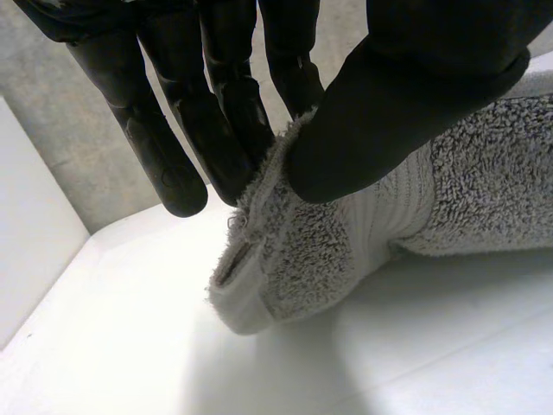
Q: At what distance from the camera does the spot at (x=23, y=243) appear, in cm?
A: approximately 46.5 centimetres
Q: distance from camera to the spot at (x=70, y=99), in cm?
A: approximately 57.9 centimetres
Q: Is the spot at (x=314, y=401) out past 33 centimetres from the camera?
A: nope
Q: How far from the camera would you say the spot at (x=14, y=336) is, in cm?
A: approximately 38.1 centimetres
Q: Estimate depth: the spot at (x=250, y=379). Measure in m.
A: approximately 0.216 metres
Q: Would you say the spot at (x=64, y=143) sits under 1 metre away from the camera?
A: yep
